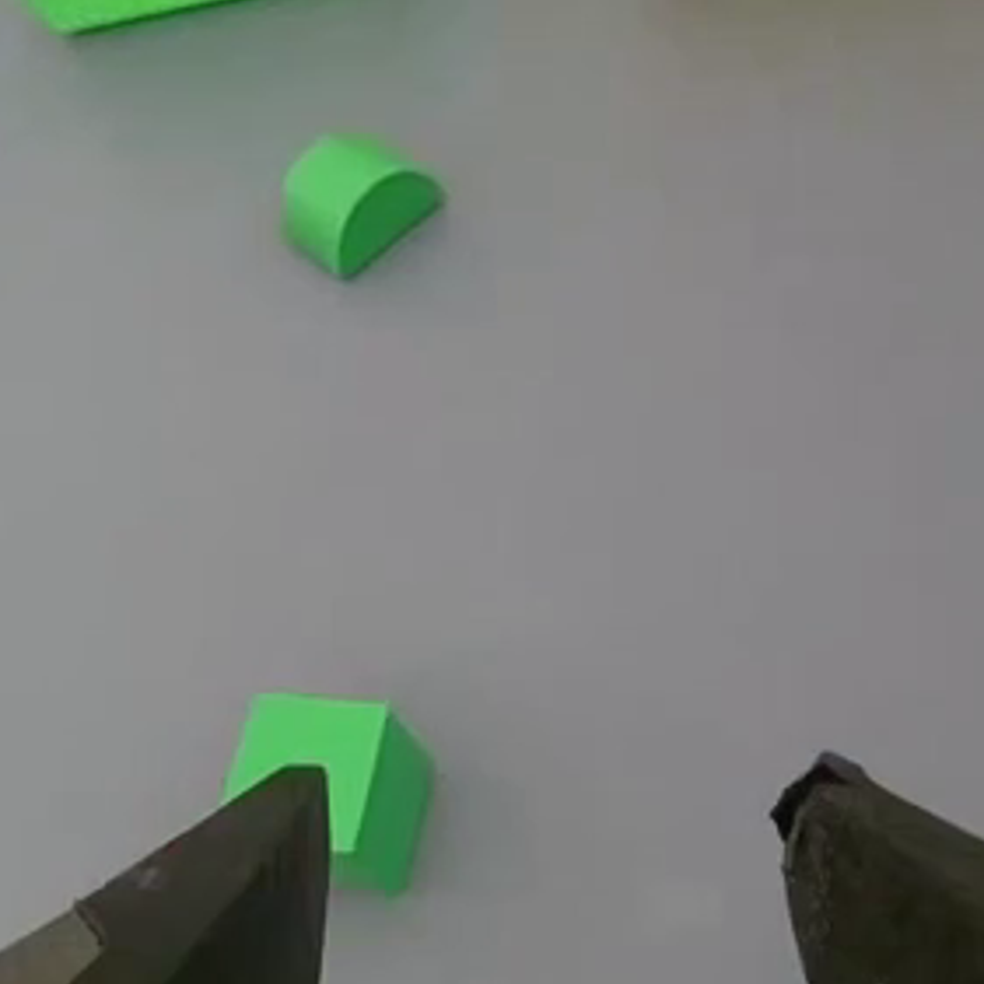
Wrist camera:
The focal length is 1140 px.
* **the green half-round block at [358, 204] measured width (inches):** 1.4
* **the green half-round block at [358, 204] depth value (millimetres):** 304
